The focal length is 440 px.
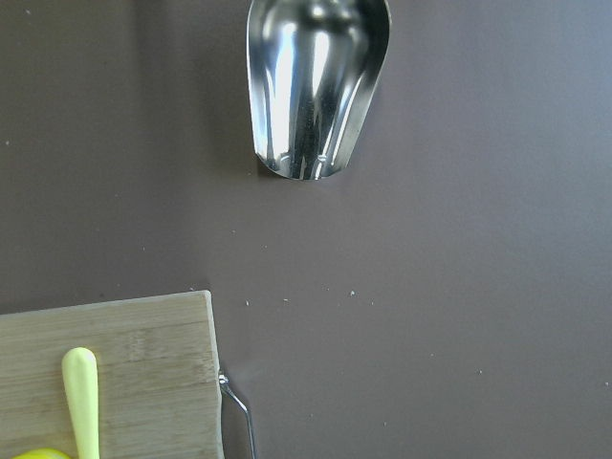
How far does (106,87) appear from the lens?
0.324 meters

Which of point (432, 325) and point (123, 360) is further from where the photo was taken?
point (432, 325)

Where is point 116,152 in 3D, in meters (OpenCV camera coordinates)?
(-0.141, -0.056, 0.325)

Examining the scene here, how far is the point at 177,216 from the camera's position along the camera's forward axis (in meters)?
0.330

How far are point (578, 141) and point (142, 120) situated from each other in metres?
0.340

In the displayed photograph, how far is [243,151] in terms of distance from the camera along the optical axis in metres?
0.333

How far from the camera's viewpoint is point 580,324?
1.171 ft

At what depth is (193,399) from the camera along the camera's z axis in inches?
12.47

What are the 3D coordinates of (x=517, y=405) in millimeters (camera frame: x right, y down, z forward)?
(169, 143, 354)

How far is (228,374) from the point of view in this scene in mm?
335

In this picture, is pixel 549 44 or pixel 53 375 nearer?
pixel 53 375

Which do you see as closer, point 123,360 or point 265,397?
point 123,360

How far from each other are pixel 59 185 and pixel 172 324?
0.132 meters

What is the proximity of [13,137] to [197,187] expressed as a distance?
136 mm

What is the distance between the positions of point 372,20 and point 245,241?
0.180 m

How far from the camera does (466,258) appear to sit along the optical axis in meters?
0.348

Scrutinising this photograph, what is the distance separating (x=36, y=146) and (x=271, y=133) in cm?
17.1

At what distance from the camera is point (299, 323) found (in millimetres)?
339

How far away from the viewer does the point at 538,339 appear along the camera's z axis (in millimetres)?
354

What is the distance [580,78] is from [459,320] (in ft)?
0.712

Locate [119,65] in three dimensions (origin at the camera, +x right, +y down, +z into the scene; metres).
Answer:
(-0.138, -0.119, 0.324)
